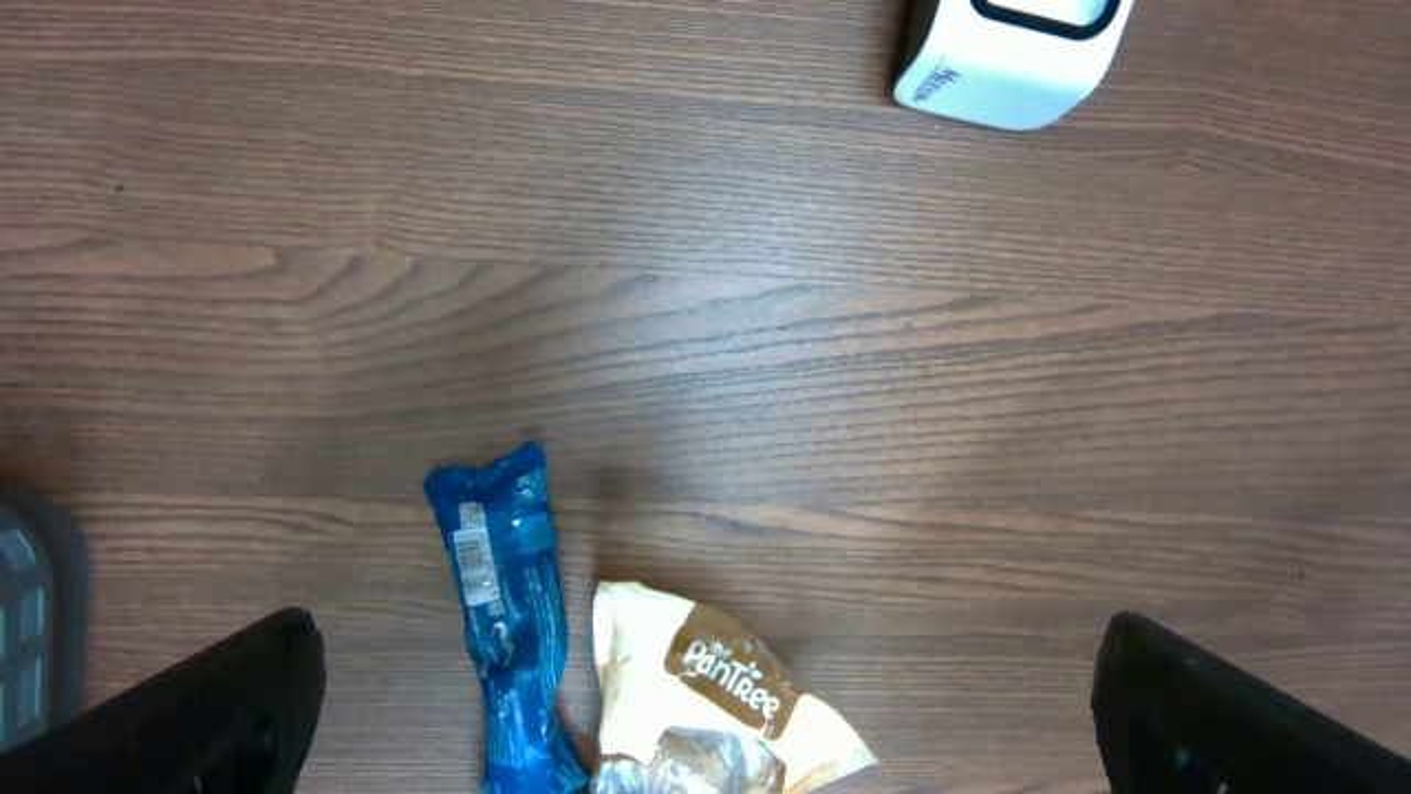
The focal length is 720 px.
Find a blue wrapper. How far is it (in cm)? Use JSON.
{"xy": [488, 499], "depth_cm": 34.7}
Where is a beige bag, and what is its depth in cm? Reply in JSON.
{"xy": [717, 728], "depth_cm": 34.9}
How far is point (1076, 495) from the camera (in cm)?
41.2
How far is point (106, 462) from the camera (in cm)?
34.6
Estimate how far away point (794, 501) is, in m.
0.391
